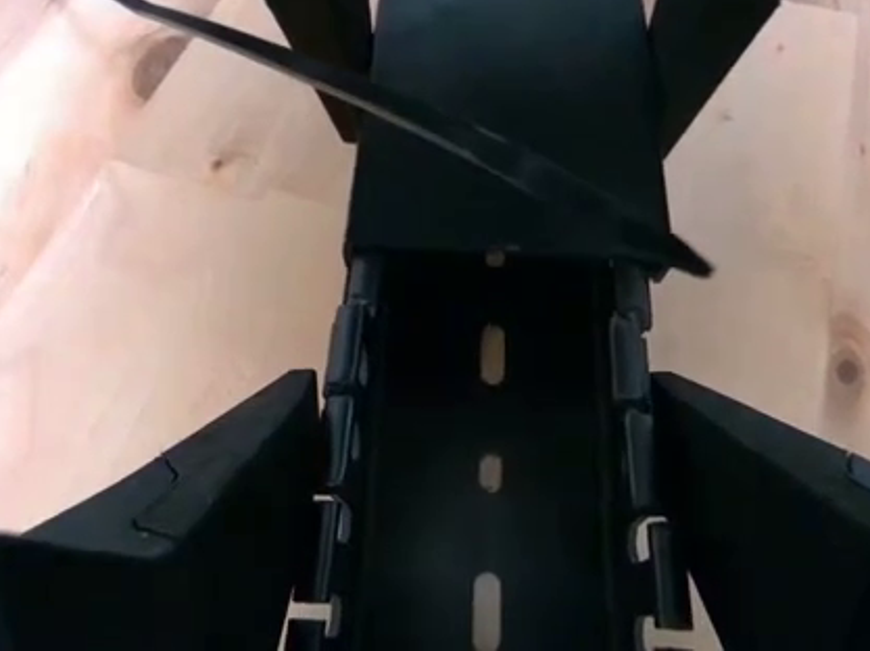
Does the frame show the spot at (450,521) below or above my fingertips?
below

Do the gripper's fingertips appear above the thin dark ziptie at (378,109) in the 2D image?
no

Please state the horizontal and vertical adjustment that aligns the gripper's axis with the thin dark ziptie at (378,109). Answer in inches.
left by 0.7 in and up by 1.8 in

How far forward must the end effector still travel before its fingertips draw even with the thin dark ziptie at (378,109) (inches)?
0.4 in

